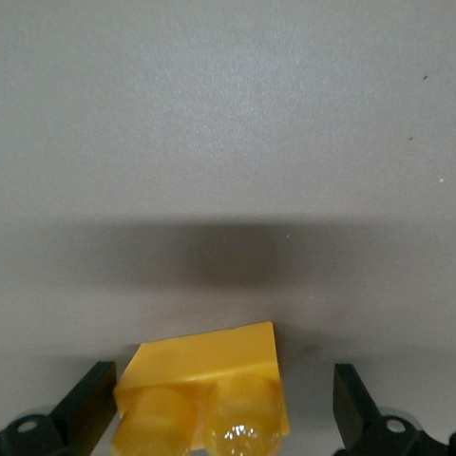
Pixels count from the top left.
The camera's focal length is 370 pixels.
Q: lateral offset of the yellow block @ (204, 399) from the end effector's fingertips.
=> Around 0.6 centimeters left.
